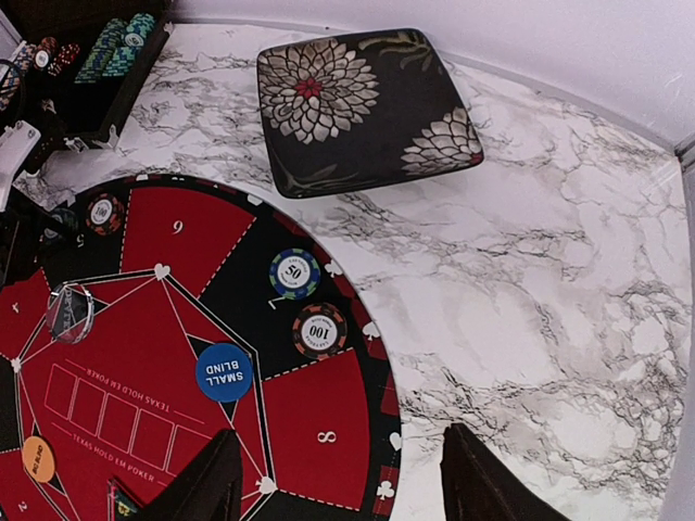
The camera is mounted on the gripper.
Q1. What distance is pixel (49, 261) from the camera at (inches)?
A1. about 12.4 in

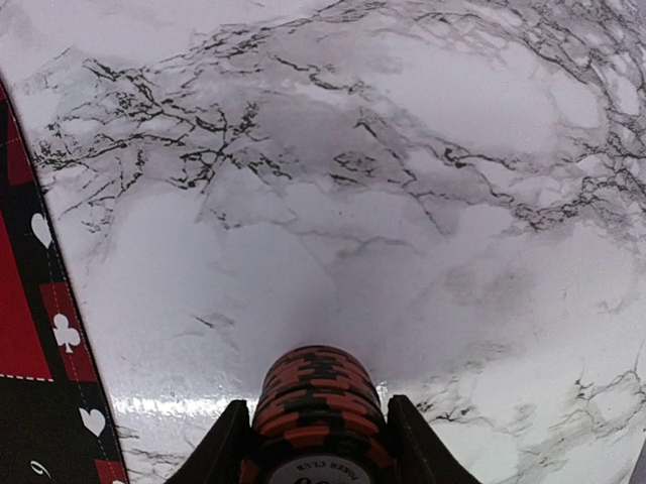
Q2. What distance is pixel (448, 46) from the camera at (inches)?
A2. about 4.5 in

